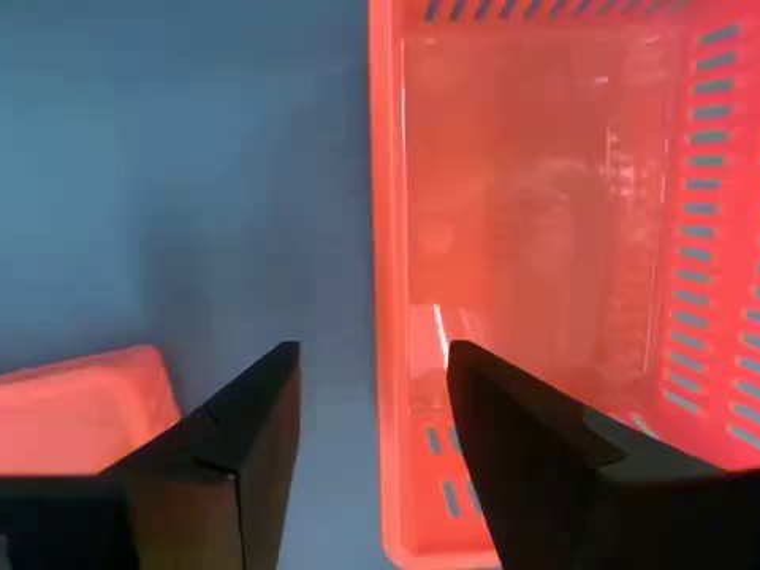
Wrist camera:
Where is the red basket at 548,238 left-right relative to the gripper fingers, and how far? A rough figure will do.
53 millimeters to the right.
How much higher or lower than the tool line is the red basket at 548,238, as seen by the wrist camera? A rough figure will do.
14 millimeters up.
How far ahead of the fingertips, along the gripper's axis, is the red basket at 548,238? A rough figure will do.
57 millimeters.
